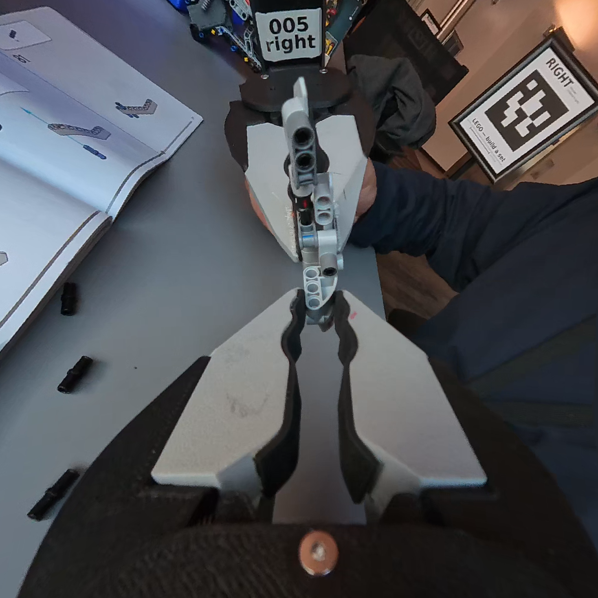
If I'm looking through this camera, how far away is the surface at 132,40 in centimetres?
34.4

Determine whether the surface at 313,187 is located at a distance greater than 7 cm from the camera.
Yep

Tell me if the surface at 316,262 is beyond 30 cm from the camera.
Nope

